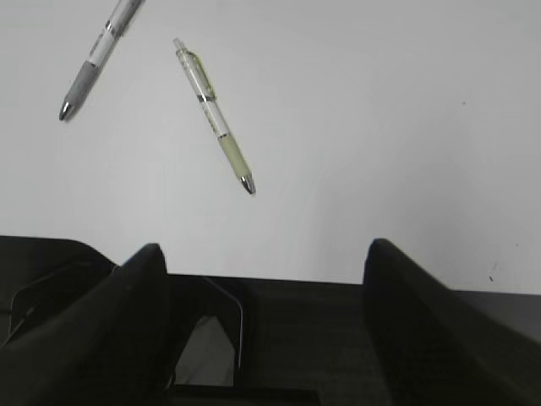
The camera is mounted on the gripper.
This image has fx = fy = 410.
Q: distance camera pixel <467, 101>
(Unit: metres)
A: The depth is 0.353m.
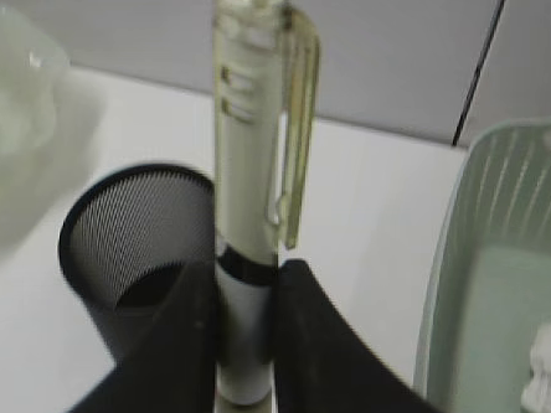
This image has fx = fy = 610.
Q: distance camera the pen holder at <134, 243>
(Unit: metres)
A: The depth is 0.346m.
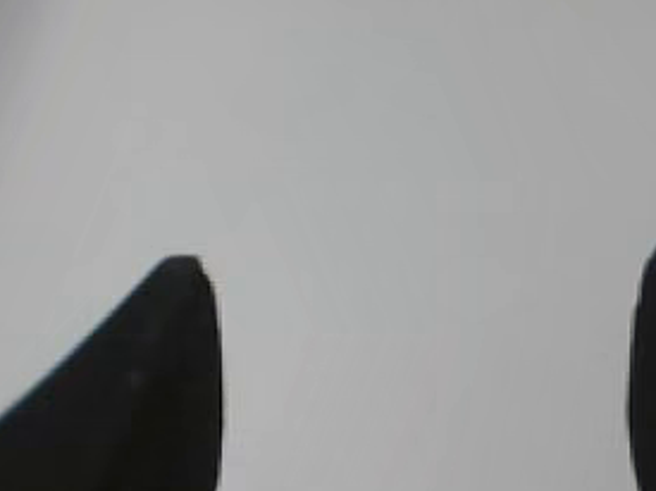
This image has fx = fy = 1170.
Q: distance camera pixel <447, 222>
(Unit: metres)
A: The depth is 0.394m.
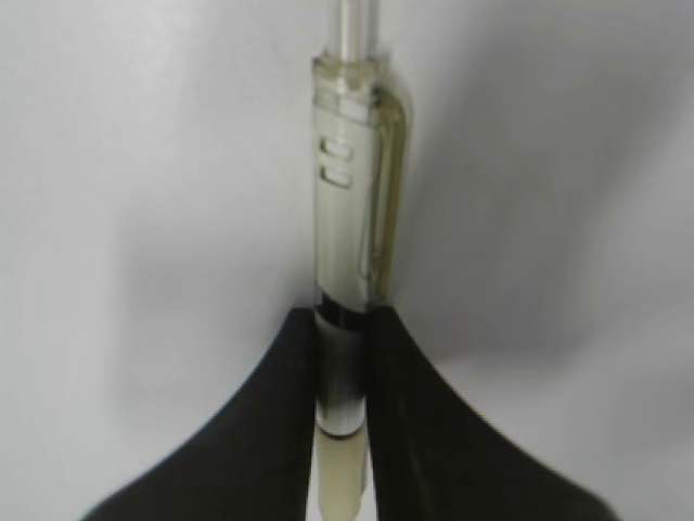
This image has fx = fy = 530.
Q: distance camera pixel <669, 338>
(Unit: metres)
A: The depth is 0.115m.
